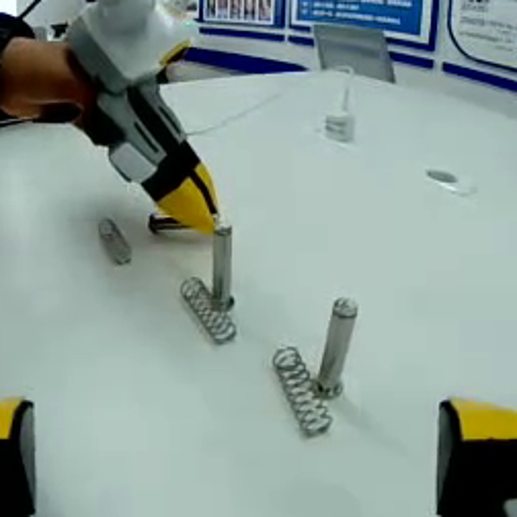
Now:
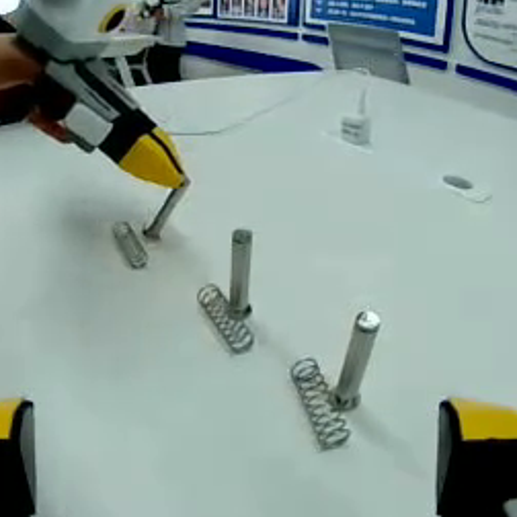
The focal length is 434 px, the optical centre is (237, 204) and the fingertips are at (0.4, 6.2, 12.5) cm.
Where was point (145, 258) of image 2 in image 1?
[129, 254]
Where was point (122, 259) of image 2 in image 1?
[107, 256]
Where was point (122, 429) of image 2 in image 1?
[109, 420]
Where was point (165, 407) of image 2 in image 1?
[150, 397]
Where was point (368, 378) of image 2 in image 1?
[348, 364]
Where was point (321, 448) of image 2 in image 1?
[304, 436]
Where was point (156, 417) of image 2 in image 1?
[142, 407]
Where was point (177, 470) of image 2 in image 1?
[162, 459]
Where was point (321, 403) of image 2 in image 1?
[303, 390]
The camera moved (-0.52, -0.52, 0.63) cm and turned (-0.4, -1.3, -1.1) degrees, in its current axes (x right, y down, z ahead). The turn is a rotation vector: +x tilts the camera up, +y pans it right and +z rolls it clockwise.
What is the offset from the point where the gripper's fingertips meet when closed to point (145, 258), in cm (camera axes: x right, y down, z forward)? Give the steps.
Match in image 1: (129, 254)
Lens distortion: small
Without the rotation = (129, 254) rotated by (0.4, 1.3, 1.1) degrees = (139, 249)
Shift in y = 249 - 258 = -9 px, too small to triangulate
Depth by eye ≈ 31.2 cm
Right of the camera ≈ -6.8 cm
Down from the camera ≈ 4.0 cm
From the fingertips = (right, down, depth) - fingertips = (-6.8, 4.0, 31.2) - (0.4, 6.2, 12.5) = (-7.2, -2.2, 18.7) cm
Between the fingers? no
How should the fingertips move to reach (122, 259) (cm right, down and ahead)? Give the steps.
Match in image 1: (107, 256)
Lens distortion: small
Without the rotation = (107, 256) rotated by (0.4, 1.3, 1.1) degrees = (117, 250)
Shift in y = 250 - 259 = -9 px, too small to triangulate
Depth by eye ≈ 31.7 cm
Right of the camera ≈ -8.7 cm
Down from the camera ≈ 4.2 cm
From the fingertips = (right, down, depth) - fingertips = (-8.7, 4.2, 31.7) - (0.4, 6.2, 12.5) = (-9.1, -2.0, 19.2) cm
Between the fingers? no
